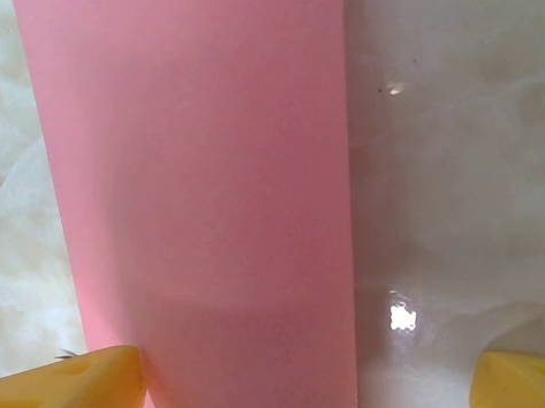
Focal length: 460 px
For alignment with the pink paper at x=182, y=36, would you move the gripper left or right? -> left
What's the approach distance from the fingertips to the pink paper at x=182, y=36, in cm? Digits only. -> 2.2
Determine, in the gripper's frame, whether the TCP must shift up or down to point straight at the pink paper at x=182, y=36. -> up
